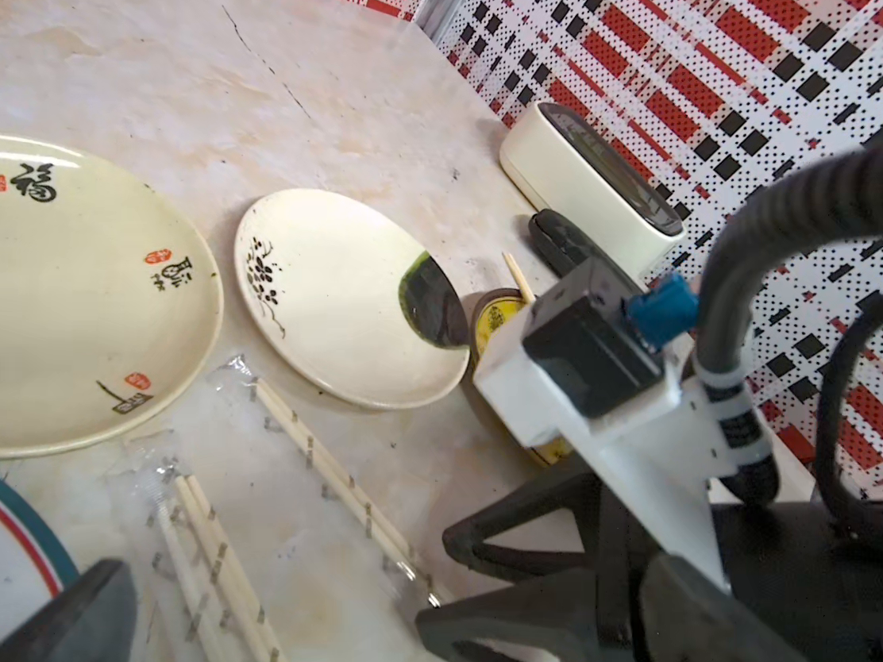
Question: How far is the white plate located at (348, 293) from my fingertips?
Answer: The white plate located at (348, 293) is 9.1 inches away.

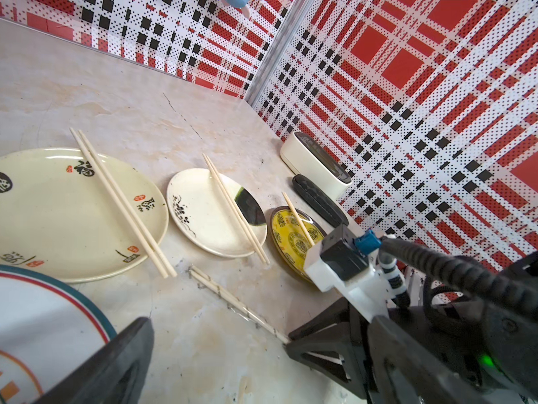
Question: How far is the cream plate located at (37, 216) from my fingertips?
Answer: The cream plate located at (37, 216) is 8.6 inches away.

